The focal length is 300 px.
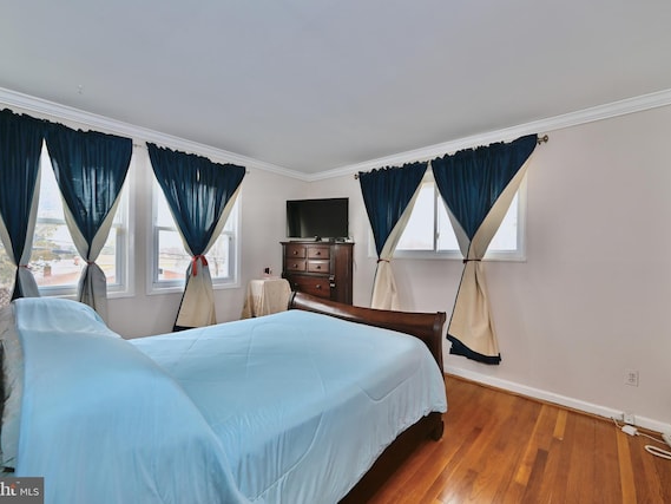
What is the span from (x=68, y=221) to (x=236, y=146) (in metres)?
1.69

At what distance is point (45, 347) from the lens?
92cm

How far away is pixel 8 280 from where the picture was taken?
233 centimetres

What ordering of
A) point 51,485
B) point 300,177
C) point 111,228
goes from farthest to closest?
point 300,177 → point 111,228 → point 51,485

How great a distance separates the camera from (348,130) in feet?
9.39

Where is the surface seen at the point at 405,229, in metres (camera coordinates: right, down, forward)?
(0.83, -0.26, 3.49)

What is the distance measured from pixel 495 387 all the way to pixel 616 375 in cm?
91

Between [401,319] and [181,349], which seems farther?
[401,319]

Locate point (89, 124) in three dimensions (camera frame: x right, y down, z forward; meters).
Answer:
(-2.18, -1.13, 2.66)

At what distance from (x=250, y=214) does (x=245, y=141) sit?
3.33ft

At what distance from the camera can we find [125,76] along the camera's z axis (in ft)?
6.63

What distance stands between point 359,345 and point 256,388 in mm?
721

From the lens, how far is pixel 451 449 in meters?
1.91

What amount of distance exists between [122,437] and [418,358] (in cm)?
145

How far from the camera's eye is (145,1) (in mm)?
1414

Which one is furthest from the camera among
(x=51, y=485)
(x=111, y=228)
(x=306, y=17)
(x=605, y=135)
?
(x=111, y=228)

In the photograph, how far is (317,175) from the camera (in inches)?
175

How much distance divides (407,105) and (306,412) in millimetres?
2270

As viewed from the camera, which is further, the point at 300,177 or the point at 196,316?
the point at 300,177

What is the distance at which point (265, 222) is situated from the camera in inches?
161

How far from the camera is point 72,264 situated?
267 centimetres

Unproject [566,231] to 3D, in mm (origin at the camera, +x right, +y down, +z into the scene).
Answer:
(1959, -168, 2477)

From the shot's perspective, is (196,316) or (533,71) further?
(196,316)
